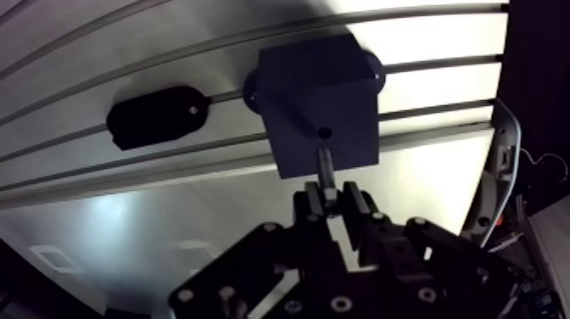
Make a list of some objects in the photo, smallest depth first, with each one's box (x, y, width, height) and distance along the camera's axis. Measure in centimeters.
- dark blue block: [257, 35, 122, 143]; 19.3 cm
- black plastic part: [107, 86, 104, 64]; 26.9 cm

